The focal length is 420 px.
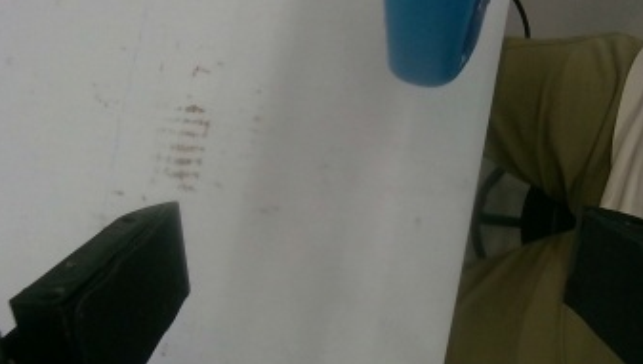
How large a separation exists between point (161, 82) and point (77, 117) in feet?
0.262

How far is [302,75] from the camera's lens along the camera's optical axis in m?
0.348

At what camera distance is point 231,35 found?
35.6 centimetres

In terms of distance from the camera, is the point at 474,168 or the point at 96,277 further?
the point at 474,168

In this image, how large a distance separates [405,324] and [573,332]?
22.8 cm

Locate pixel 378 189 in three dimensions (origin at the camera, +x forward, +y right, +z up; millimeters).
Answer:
(334, 46, -6)

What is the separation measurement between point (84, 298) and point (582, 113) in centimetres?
48.8

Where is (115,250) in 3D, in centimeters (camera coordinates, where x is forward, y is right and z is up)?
(7.4, -3.7, -1.2)

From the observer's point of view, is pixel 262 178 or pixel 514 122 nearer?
pixel 262 178

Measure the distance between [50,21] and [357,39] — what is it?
0.891 feet

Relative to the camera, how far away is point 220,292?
1.115 feet

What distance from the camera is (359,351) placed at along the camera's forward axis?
0.326 meters

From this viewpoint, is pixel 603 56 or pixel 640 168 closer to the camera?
pixel 640 168

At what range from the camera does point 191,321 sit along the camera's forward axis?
0.340m

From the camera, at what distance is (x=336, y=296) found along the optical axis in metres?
0.331

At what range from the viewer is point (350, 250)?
333mm

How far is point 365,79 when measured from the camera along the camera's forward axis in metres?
0.343

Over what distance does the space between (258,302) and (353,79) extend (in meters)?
0.199

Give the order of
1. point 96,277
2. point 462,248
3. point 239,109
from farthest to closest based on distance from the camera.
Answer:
point 239,109, point 462,248, point 96,277

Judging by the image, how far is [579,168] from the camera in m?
0.445

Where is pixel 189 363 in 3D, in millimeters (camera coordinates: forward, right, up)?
(338, -108, -149)

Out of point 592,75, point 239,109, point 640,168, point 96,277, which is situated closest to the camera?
point 96,277

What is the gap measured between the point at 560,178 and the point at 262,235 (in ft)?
1.148
